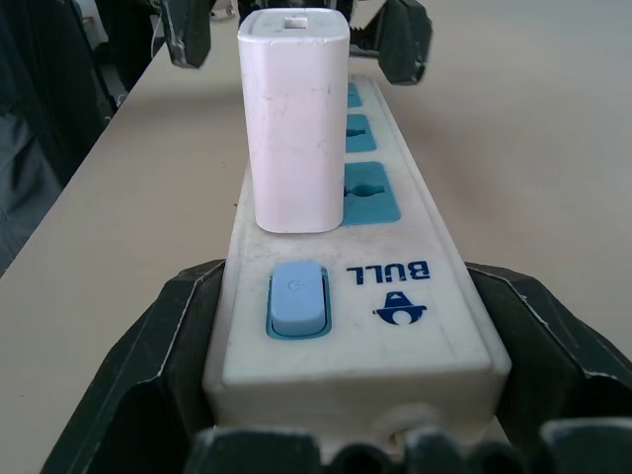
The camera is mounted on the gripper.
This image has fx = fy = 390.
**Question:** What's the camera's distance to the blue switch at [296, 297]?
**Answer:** 7.7 centimetres or so.

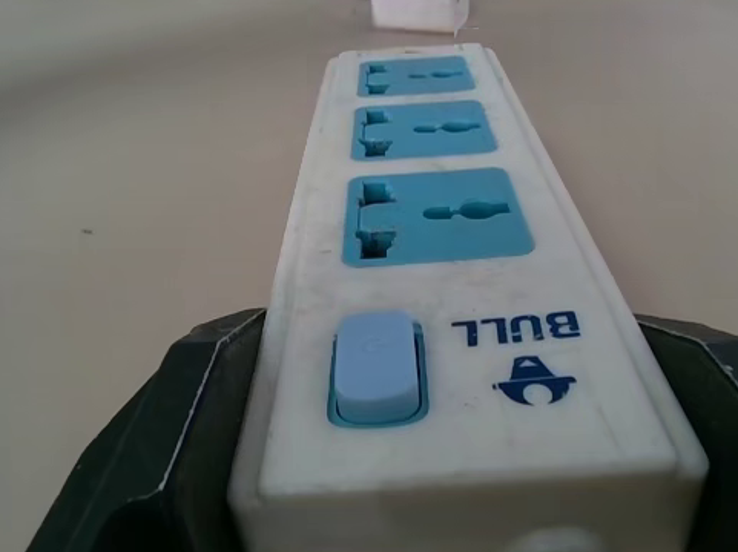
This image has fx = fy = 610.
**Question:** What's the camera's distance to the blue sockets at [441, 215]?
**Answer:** 11.2 centimetres or so.

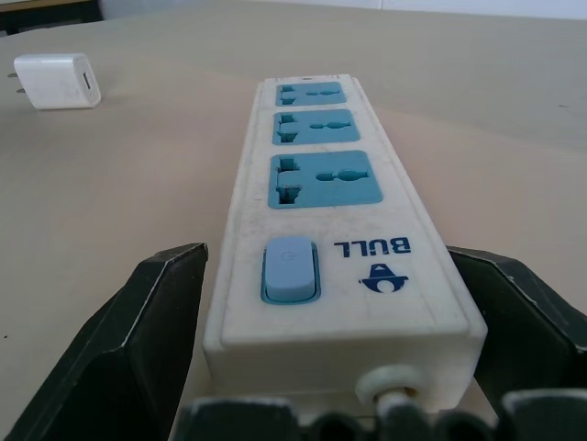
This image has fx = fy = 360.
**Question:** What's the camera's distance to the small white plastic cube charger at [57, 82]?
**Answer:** 26.1 centimetres or so.

